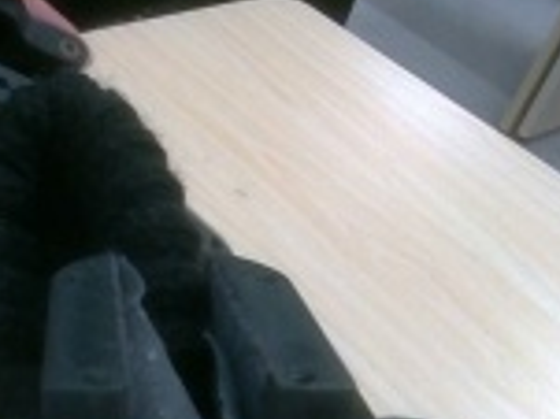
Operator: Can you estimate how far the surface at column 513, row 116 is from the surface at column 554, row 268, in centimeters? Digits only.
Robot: 147.8
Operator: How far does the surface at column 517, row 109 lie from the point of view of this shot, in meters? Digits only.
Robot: 1.892
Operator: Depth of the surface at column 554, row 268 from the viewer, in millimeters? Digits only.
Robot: 486
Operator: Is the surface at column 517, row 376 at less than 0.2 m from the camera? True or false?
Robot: false
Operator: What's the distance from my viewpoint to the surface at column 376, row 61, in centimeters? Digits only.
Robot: 62.0
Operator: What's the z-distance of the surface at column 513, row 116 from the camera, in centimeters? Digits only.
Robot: 190.7
